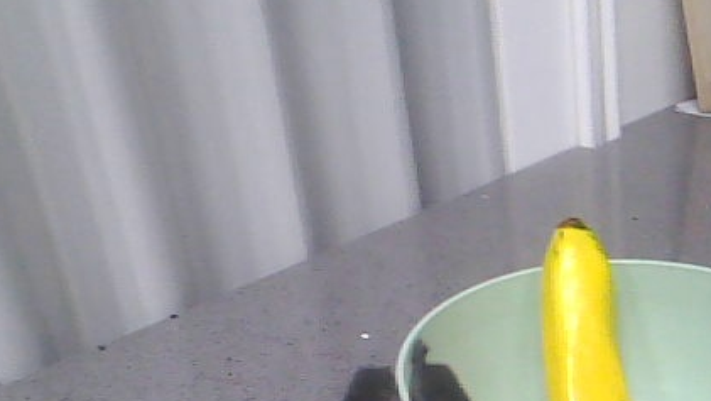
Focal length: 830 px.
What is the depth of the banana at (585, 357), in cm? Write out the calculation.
True span ≈ 3.7 cm
Edges: (545, 365), (618, 351)
Span in the image = sqrt((618 - 545)^2 + (365 - 351)^2) = 74 px
Distance = focal length * true span / span in the image = 830 * 3.7 / 74 = 41.5 cm
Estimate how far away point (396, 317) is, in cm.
64.2
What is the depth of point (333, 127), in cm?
80.1
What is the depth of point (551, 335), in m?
0.424
